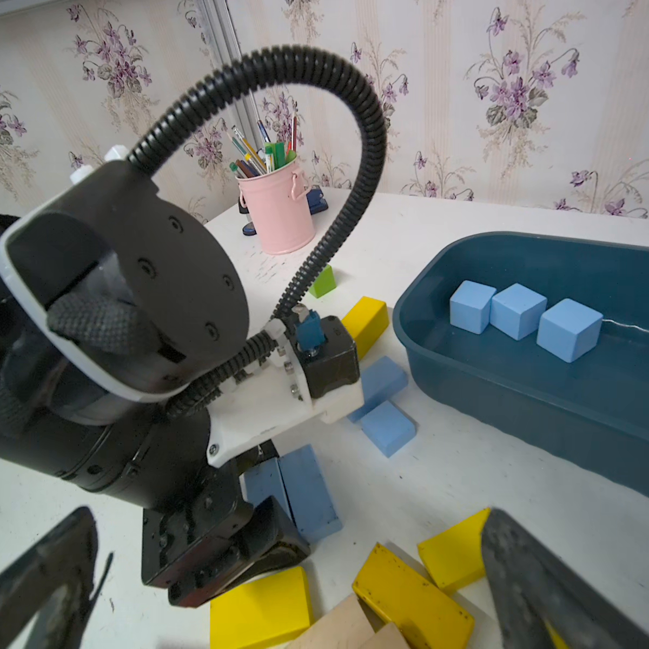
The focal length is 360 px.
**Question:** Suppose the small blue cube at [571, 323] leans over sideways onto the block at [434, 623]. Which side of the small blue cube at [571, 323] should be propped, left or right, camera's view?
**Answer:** Left

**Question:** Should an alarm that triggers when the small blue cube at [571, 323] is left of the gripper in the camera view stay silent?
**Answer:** Yes

